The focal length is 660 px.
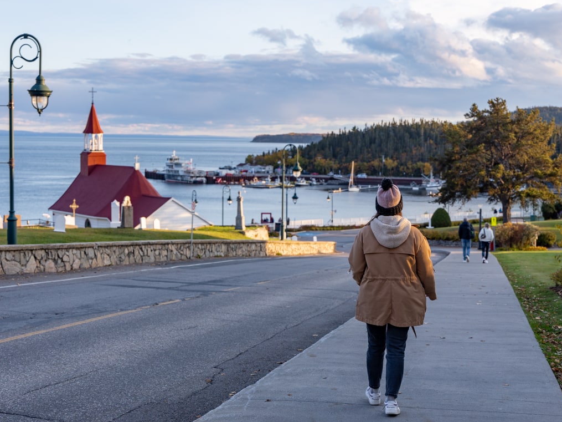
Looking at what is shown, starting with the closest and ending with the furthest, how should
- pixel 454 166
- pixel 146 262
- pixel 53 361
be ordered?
pixel 53 361
pixel 146 262
pixel 454 166

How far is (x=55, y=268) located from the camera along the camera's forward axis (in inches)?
652

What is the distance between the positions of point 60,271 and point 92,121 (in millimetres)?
50030

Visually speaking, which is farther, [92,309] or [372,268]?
[92,309]

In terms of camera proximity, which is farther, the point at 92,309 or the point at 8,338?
the point at 92,309

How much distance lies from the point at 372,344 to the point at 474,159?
49472 millimetres

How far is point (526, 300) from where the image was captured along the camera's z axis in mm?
13658

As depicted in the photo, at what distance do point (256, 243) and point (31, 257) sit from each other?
15.7m

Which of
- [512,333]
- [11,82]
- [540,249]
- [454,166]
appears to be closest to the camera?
[512,333]

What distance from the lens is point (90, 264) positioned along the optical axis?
18.1 m

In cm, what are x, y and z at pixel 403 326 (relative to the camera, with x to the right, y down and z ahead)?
(98, 92, 533)

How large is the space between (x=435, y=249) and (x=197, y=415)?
4097 cm

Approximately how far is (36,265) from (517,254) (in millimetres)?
22420

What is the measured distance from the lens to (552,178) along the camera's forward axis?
5171 centimetres

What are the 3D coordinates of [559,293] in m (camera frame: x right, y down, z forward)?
(5.88, 1.73, 14.03)

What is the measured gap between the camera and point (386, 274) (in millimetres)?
5416

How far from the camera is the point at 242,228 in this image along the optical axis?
4128 cm

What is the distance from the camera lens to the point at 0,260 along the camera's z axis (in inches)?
585

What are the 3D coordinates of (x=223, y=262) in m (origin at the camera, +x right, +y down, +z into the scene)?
(-2.04, 1.80, 23.47)

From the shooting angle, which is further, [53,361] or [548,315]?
[548,315]

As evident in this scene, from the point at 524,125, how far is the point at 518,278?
3771 cm

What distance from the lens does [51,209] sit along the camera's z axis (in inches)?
2441

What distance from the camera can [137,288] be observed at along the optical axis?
13.9m
